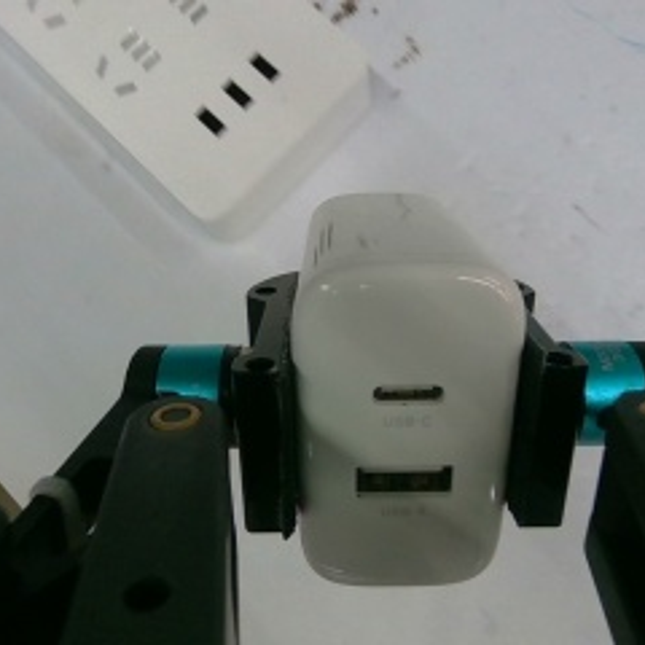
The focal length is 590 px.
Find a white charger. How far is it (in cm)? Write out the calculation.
Location: (409, 310)
Endpoints: (296, 383), (513, 399)
Span in pixels = √((513 − 296)² + (399 − 383)²) = 218 px
True span ≈ 3.2 cm
Depth = focal length × true span ÷ span in pixels = 590 × 3.2 ÷ 218 = 8.7 cm
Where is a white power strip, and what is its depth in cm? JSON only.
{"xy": [219, 84], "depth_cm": 21.3}
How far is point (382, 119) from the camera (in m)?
0.235
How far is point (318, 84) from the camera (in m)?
0.209
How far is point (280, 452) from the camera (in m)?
0.084
